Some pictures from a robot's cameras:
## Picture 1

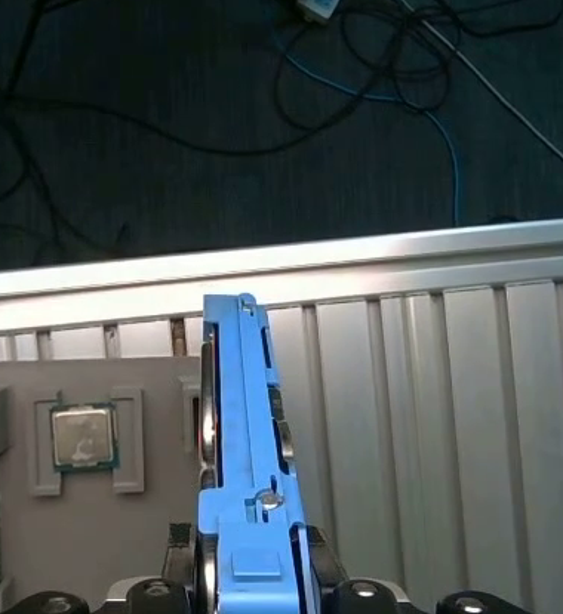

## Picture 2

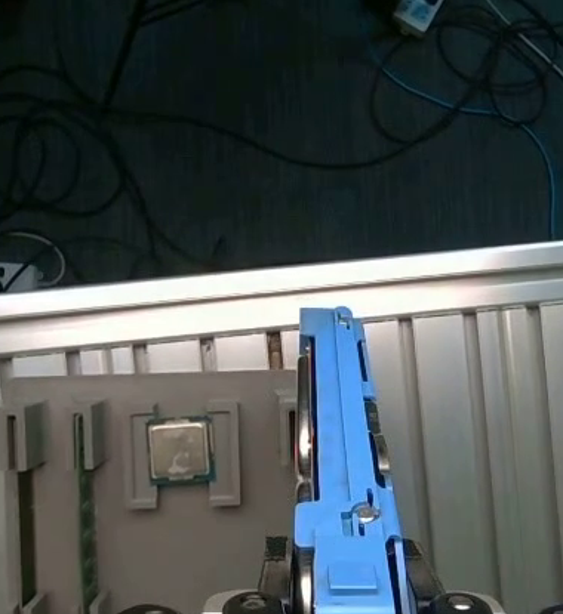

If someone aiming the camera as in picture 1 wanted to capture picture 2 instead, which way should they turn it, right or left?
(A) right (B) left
B
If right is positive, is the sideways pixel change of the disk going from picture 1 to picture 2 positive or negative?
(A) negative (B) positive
B
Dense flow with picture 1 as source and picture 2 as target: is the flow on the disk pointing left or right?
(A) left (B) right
B
